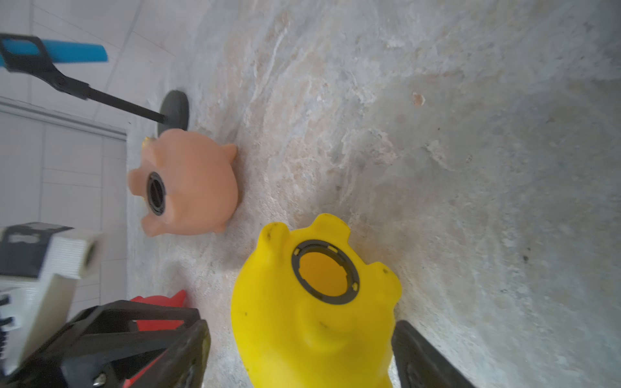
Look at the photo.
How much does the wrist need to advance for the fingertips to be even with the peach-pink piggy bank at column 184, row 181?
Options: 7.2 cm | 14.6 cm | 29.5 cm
14.6 cm
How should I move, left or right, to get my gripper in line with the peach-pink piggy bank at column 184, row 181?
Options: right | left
left
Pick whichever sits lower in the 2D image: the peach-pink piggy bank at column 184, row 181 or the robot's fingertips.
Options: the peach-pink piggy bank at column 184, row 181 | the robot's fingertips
the robot's fingertips
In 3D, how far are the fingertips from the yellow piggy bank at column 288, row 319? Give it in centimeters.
0.8 cm.
